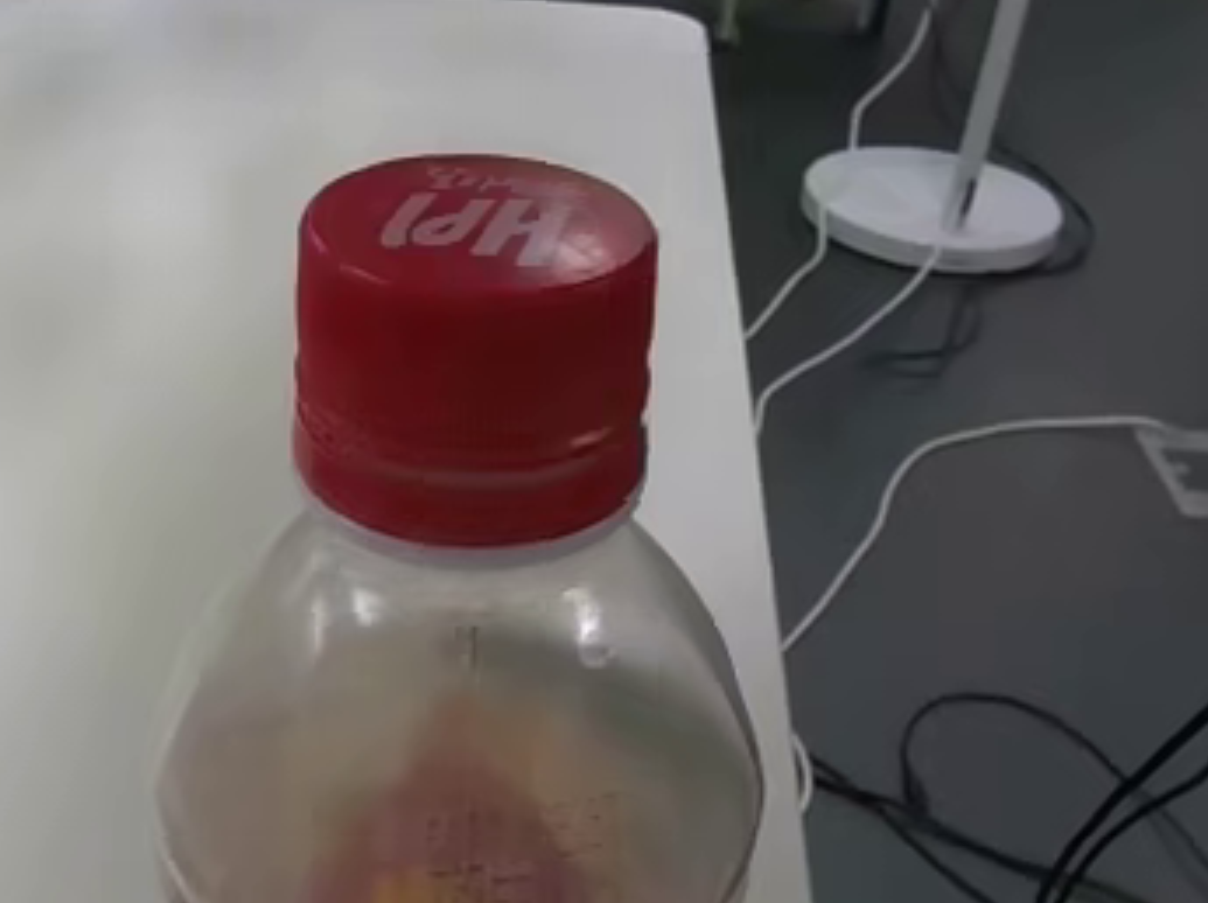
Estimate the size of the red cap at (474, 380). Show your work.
Real span ≈ 3.5 cm
Opposite edges: (471, 545), (480, 156)
Span in the image = √((480 − 471)² + (545 − 156)²) = 389 px
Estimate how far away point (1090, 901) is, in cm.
131.4
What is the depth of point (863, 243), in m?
2.363
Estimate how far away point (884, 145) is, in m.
2.821
